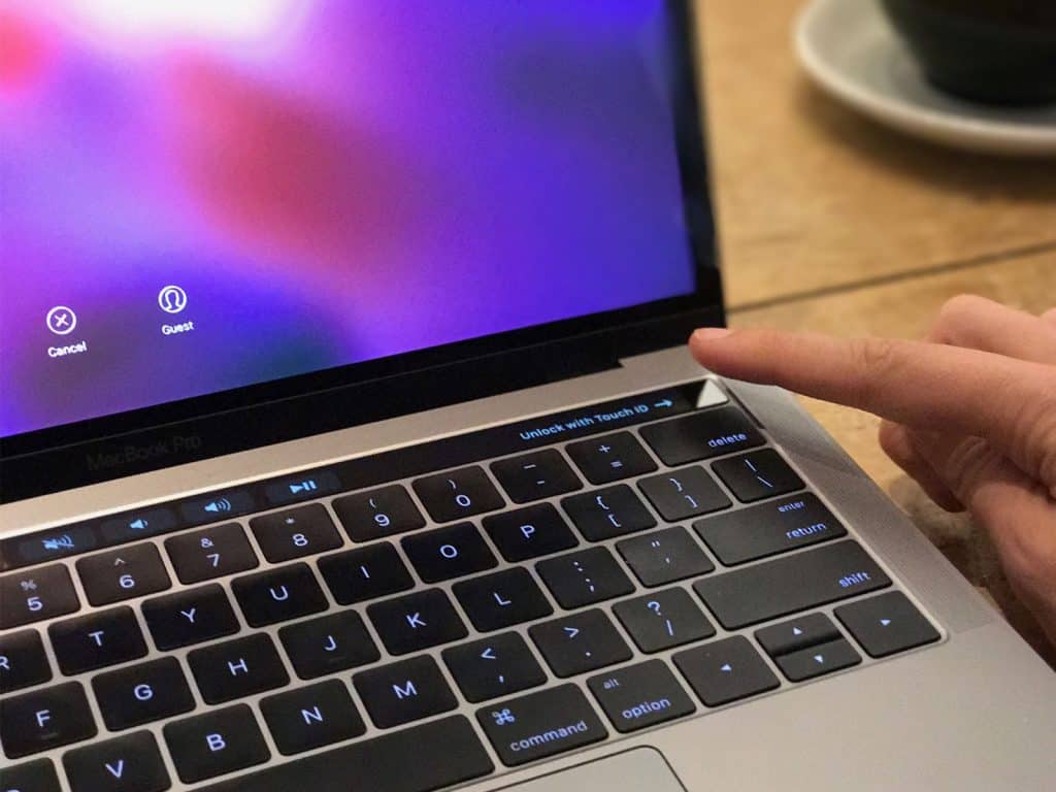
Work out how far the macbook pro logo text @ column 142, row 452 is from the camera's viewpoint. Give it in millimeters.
Roughly 444 mm.
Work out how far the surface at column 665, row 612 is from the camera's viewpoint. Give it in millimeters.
Roughly 413 mm.
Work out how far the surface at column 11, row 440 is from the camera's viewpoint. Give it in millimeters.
Roughly 436 mm.
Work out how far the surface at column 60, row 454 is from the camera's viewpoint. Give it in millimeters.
Roughly 438 mm.
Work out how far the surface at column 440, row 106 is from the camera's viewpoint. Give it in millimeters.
Roughly 461 mm.
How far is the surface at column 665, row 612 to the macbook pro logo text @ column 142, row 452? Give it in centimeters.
My estimate is 12.8 cm.
